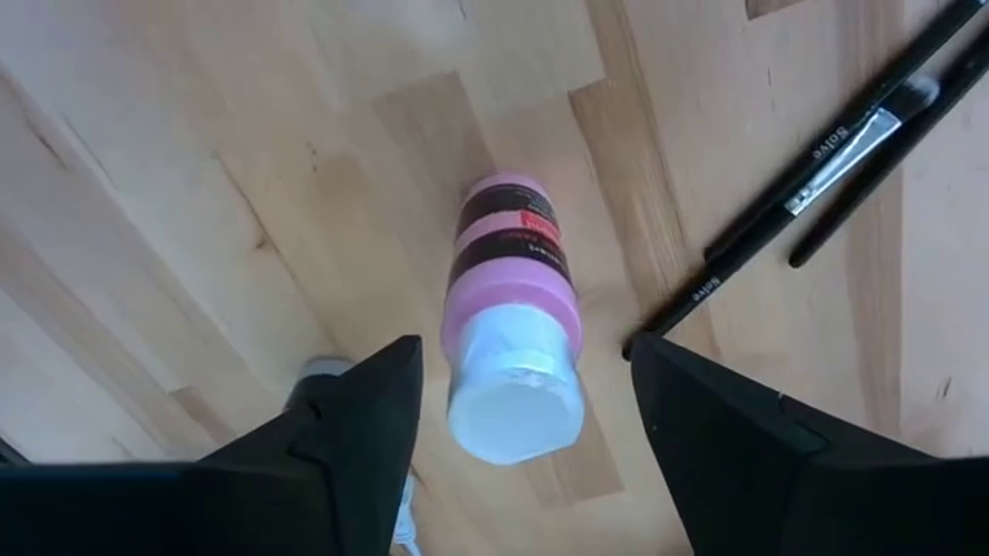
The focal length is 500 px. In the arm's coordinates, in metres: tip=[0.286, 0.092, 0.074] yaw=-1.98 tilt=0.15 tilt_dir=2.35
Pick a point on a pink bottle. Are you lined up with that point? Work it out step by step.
Pink bottle: at (513, 339)
Going straight down, the gripper lands at: (540, 358)
Offset right in the picture ≈ -0.006 m
Offset up in the picture ≈ 0.012 m
Picture right, in the arm's axes = (cos(yaw), sin(yaw)) = (cos(-1.98), sin(-1.98)) = (-0.398, -0.917)
Picture up, in the arm's axes = (-sin(yaw), cos(yaw)) = (0.917, -0.398)
Move = offset right * picture right + offset up * picture up = -0.006 * (-0.398, -0.917) + 0.012 * (0.917, -0.398) = (0.013, 0.001) m
Target = tip + move = (0.286, 0.092) + (0.013, 0.001) = (0.299, 0.093) m
Distance to move = sqrt(0.013^2 + 0.001^2) = 0.013 m
Lined up (within 0.02 m)? 0.013 < 0.02, so yes
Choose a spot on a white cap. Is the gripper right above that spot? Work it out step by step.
White cap: at (516, 399)
Going straight down, the gripper lands at: (540, 358)
Offset right in the picture ≈ -0.005 m
Offset up in the picture ≈ 0.006 m (as if seen from straight overhead; perspective puts the point's pixel below the landing spot)
Picture right, in the arm's axes = (cos(yaw), sin(yaw)) = (cos(-1.98), sin(-1.98)) = (-0.398, -0.917)
Picture up, in the arm's axes = (-sin(yaw), cos(yaw)) = (0.917, -0.398)
Move = offset right * picture right + offset up * picture up = -0.005 * (-0.398, -0.917) + 0.006 * (0.917, -0.398) = (0.007, 0.002) m
Target = tip + move = (0.286, 0.092) + (0.007, 0.002) = (0.293, 0.094) m
Distance to move = sqrt(0.007^2 + 0.002^2) = 0.007 m
Lined up (within 0.02 m)? 0.007 < 0.02, so yes
